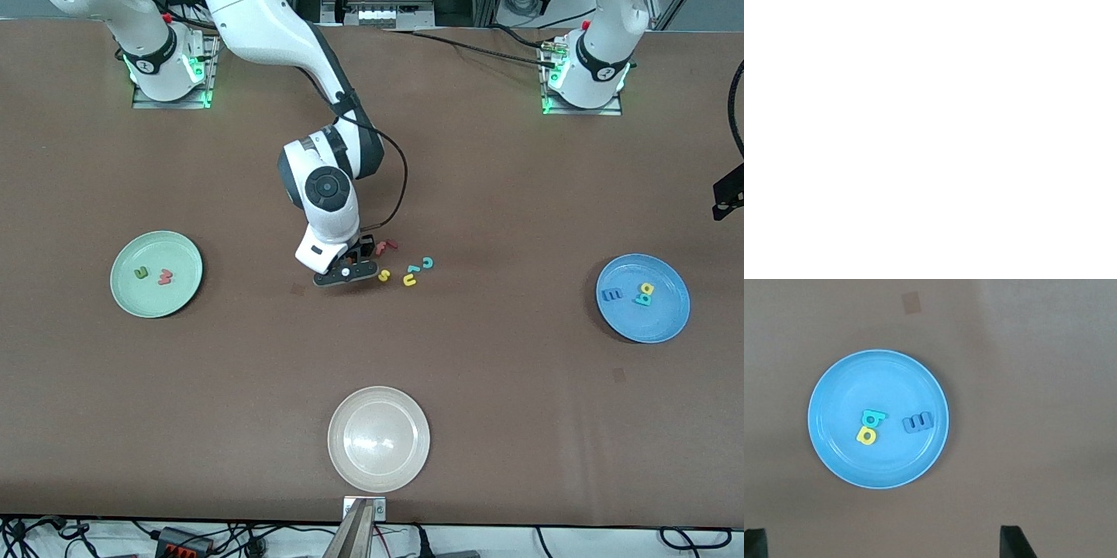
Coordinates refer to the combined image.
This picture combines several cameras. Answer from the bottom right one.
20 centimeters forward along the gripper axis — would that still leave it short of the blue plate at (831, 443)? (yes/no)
Yes.

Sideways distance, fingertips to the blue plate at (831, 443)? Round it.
Roughly 10 centimeters to the left for the blue plate at (831, 443).

